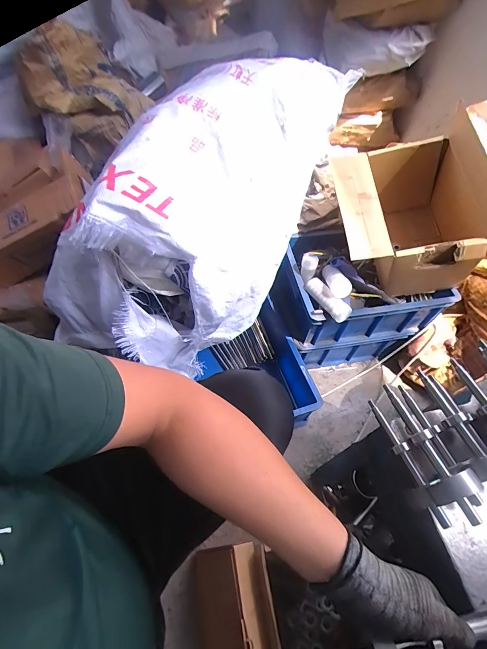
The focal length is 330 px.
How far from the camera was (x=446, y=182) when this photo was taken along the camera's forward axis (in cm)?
84.9

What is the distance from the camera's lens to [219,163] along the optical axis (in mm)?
735

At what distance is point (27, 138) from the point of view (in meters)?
1.136

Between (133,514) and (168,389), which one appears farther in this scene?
(133,514)

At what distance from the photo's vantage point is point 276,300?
0.955m

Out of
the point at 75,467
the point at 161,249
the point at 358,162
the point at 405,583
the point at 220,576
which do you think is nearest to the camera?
the point at 405,583

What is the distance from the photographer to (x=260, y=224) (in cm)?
78.3

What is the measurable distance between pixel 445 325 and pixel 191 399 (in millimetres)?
862

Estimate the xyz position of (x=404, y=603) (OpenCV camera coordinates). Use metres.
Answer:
(0.148, 0.257, 0.300)

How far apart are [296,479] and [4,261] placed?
93.3 centimetres

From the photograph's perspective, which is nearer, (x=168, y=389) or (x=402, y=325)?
(x=168, y=389)

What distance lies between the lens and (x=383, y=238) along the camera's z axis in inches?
28.34

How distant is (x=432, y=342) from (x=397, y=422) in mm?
540

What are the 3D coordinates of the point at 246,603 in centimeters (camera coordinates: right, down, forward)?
(0.4, 47.4, 55.4)

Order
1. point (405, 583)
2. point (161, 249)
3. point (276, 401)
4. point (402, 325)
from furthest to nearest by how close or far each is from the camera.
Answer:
point (402, 325), point (161, 249), point (276, 401), point (405, 583)

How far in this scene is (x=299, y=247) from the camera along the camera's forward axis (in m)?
0.969

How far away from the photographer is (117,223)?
551mm

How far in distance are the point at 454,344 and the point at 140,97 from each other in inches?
50.68

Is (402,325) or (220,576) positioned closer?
(220,576)

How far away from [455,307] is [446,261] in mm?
302

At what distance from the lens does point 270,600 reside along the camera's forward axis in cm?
55.3

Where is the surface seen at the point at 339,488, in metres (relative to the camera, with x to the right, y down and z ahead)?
(0.235, 0.401, 0.799)

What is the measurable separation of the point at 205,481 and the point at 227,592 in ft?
1.902
